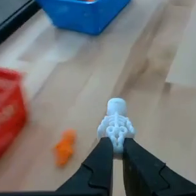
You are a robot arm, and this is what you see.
[request] Find the true width of the small orange trinket near x=64, y=148. (Unit: millimetres) Digits only.
[reply] 19
[request] What is the true length of the small orange trinket near x=64, y=148, not its size in pixels in millimetres? Digits only.
[reply] 37
[request] Estimate the distance that separates the tiny white skeleton trinket near x=115, y=125 and the small orange trinket near x=64, y=148. (Unit: millimetres) Digits only.
[reply] 102
[request] Does the tiny white skeleton trinket near x=115, y=125 or the small orange trinket near x=64, y=148 sit farther from the camera?
[reply] small orange trinket
